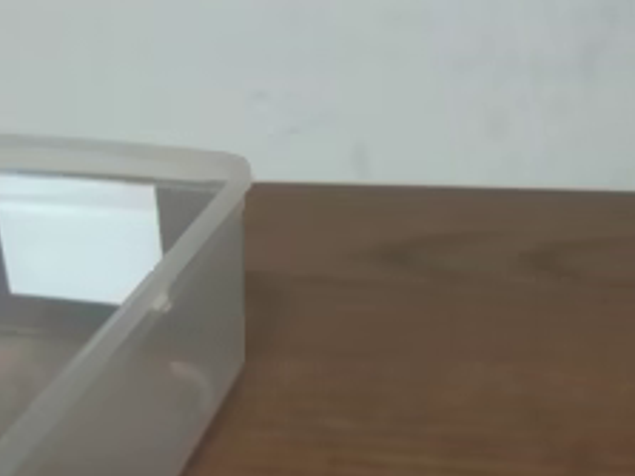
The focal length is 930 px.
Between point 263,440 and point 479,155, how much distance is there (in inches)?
11.16

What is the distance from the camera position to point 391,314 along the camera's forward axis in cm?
47.0

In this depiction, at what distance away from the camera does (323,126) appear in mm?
606

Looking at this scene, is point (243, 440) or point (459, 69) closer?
point (243, 440)

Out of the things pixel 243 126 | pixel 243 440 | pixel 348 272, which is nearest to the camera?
pixel 243 440

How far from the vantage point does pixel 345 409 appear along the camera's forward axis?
1.314ft

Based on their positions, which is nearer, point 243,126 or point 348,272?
point 348,272

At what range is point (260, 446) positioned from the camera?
15.03 inches

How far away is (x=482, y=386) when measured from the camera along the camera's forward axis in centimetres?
41.0

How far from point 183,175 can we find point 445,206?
219 millimetres

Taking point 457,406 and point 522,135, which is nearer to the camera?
point 457,406

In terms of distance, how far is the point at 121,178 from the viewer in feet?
1.391

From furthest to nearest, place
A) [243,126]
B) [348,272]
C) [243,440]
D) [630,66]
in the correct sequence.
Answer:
[243,126] > [630,66] > [348,272] > [243,440]

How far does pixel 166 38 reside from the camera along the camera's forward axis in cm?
59.7

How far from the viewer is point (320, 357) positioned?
0.438m

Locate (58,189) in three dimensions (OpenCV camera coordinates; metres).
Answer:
(-0.114, -0.020, 0.433)

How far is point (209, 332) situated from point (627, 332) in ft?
0.691

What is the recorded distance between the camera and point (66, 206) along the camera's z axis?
43.6cm

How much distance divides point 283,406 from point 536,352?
0.406ft

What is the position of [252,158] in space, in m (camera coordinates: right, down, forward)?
(-0.041, -0.051, 0.624)

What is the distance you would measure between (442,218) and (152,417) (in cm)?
28.6

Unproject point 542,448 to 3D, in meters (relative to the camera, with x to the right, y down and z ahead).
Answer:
(0.093, 0.087, 0.369)

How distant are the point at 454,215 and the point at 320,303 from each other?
0.131 meters
